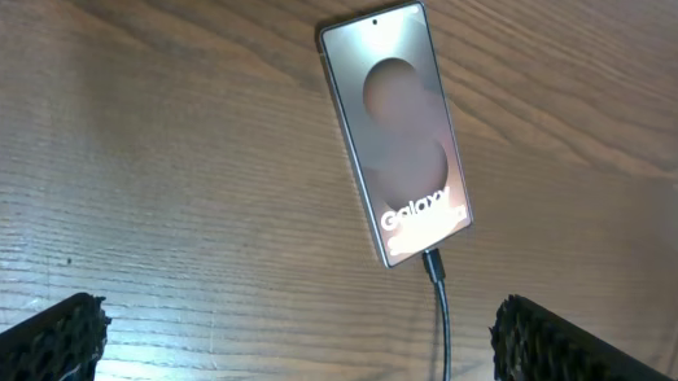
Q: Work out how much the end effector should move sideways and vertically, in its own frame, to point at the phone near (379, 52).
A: 1.9 in to the right / 0.9 in up
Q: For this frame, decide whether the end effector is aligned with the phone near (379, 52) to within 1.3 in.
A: no
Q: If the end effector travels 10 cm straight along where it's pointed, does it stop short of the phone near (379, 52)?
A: yes
